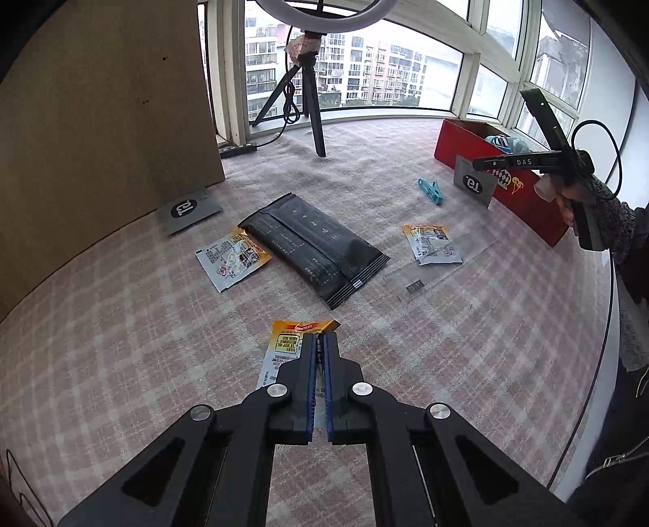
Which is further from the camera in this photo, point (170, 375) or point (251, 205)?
point (251, 205)

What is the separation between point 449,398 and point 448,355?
0.037 meters

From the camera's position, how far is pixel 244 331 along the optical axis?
7.40 inches

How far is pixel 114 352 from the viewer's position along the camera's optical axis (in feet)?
0.526

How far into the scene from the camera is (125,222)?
262 mm

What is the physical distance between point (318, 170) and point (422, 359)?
293 mm

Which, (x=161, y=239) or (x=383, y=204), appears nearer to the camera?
(x=161, y=239)

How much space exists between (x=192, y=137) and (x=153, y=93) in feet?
0.297

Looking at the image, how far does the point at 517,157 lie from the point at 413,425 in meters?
0.296

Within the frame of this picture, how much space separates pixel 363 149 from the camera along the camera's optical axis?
1.371 feet

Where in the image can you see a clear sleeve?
[430,276]

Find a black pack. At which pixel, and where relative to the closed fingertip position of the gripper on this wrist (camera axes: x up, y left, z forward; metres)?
(312,247), offset (0.061, 0.008, 0.101)

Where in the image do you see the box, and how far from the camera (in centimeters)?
(523, 198), 30.5 centimeters

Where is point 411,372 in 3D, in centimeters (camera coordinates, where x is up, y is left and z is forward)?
(-7.5, -7.0, 17.2)

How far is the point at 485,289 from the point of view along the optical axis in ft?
0.743

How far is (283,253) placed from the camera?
0.746 feet

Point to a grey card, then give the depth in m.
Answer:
[189,209], 0.273 m

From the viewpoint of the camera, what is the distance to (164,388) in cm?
15.0

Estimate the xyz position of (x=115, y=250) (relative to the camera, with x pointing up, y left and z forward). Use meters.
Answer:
(0.031, 0.259, 0.235)

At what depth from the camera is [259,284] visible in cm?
21.7

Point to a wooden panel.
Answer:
[101,121]

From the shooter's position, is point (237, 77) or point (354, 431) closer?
point (354, 431)
